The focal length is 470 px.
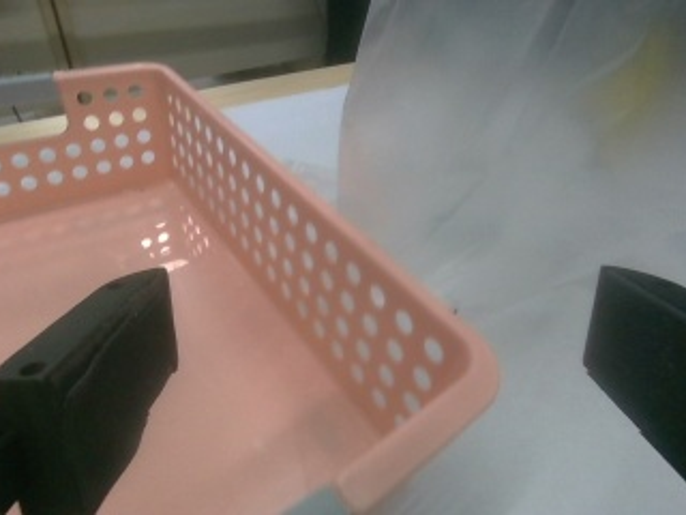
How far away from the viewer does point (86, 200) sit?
312mm

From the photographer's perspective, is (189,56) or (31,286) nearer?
(31,286)

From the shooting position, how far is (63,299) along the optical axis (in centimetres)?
24.7

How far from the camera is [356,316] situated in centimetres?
19.2

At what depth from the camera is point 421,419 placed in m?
0.124

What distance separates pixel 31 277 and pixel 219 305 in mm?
108

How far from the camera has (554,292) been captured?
292 millimetres

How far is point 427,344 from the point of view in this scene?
0.161 meters

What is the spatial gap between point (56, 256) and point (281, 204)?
0.152 metres

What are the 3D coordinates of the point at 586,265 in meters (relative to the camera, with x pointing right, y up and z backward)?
(0.164, -0.005, -0.315)

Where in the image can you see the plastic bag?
(547,140)

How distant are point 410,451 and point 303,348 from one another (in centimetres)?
12.6

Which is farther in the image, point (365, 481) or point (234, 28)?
point (234, 28)

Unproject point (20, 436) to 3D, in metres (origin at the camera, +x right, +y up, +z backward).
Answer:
(-0.041, -0.023, -0.058)

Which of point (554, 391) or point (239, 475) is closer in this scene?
point (239, 475)

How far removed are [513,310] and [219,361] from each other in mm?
170

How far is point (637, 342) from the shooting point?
8.1 centimetres

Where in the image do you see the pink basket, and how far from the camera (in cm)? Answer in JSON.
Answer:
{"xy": [234, 312], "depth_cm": 25.2}

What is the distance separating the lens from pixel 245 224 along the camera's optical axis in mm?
257
